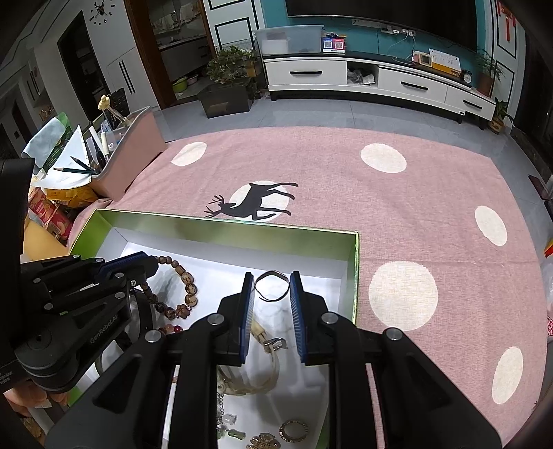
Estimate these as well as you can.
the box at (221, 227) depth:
15 centimeters
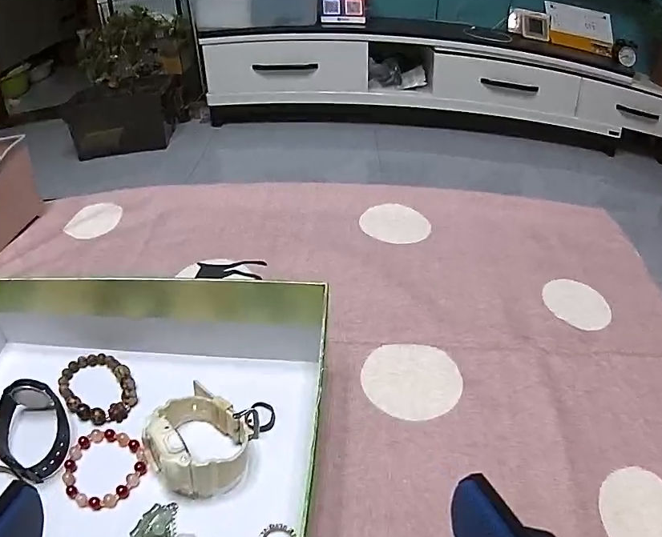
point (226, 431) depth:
29 centimeters
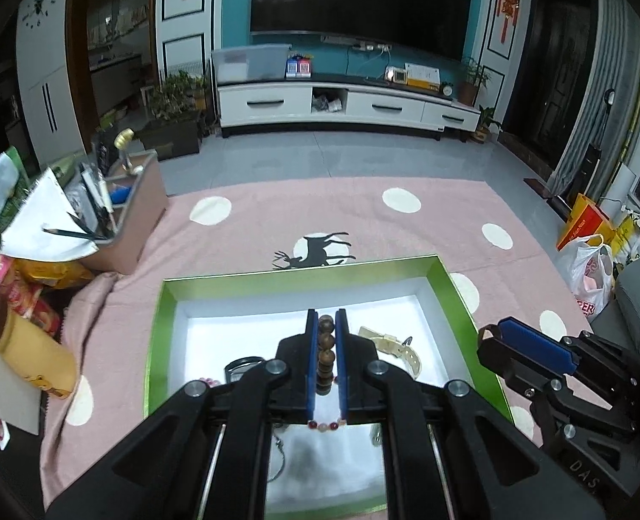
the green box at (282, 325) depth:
27 centimeters
